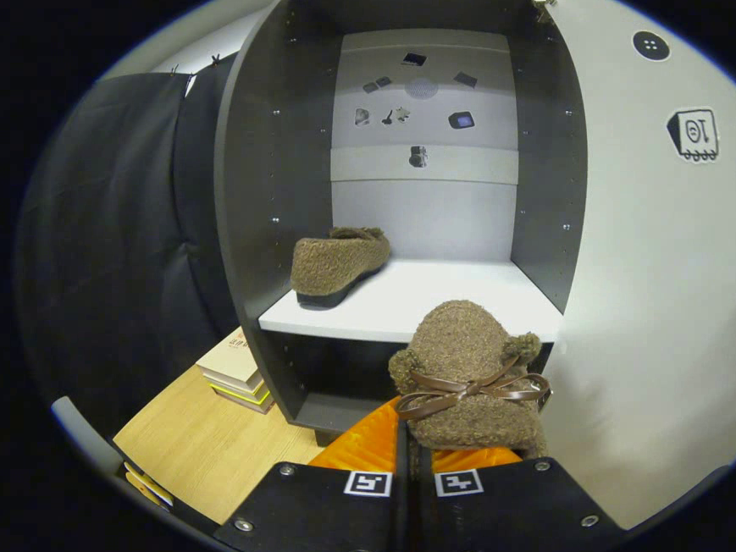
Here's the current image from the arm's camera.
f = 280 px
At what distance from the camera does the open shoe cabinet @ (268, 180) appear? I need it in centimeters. 29.5cm
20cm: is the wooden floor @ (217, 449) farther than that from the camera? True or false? True
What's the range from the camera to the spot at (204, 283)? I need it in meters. 0.883m
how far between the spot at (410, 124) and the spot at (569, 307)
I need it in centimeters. 42.4cm
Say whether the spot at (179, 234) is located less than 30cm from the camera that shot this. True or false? False
